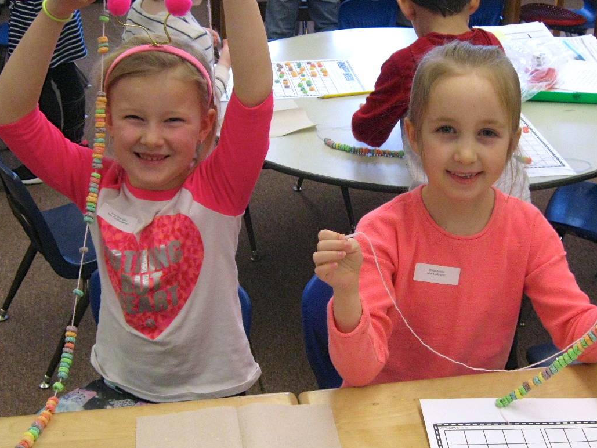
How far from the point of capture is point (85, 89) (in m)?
3.89

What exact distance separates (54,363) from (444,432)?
1.53m

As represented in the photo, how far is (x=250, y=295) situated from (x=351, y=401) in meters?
1.62

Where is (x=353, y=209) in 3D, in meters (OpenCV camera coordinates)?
(0.23, -0.06, 3.18)

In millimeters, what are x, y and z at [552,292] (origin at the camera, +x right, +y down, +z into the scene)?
(423, 114, 1236)

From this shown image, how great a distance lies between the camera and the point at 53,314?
8.42 ft

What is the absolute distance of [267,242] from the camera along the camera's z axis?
2962mm

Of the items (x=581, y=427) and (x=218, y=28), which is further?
(x=218, y=28)

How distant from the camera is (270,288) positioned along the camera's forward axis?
2.68 meters

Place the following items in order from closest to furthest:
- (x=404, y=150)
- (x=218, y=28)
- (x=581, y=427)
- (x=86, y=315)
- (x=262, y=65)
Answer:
(x=581, y=427) < (x=262, y=65) < (x=404, y=150) < (x=86, y=315) < (x=218, y=28)

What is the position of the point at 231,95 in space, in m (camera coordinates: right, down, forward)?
(-0.11, -0.21, 1.26)

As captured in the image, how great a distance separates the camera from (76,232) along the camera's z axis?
2.18 meters

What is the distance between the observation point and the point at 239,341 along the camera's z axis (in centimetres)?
140

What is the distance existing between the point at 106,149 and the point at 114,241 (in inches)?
7.4

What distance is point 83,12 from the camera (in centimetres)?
528

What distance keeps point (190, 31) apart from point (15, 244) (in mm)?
1369

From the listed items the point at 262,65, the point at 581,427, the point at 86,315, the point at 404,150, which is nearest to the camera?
the point at 581,427

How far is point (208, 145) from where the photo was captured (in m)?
1.37

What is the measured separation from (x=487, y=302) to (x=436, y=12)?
38.6 inches

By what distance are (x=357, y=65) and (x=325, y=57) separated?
137 mm

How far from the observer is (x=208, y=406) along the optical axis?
101cm

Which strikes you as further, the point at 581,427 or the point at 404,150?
the point at 404,150

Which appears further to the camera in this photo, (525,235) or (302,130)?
(302,130)
